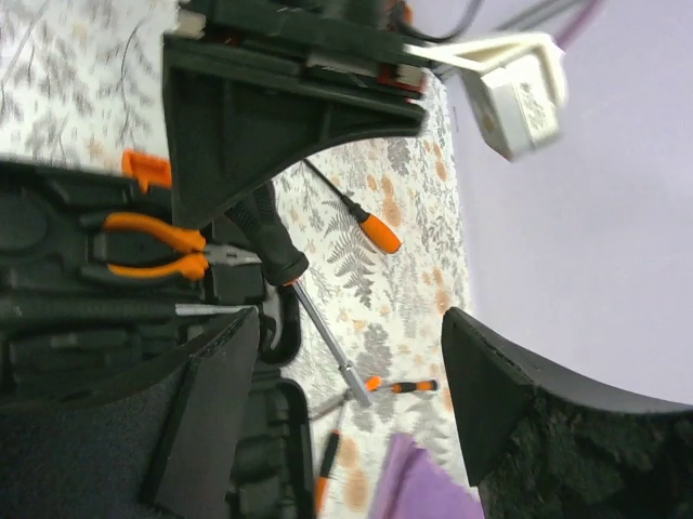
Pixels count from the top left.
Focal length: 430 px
Query: Suppose the robot wants the case at (x=51, y=364) to leave its view as fast as possible. Should it rotate the camera right or left?
Result: Right.
Query: Because of the case at (x=51, y=364), which side of the frame is the risky lane, right or left?
Result: Left.
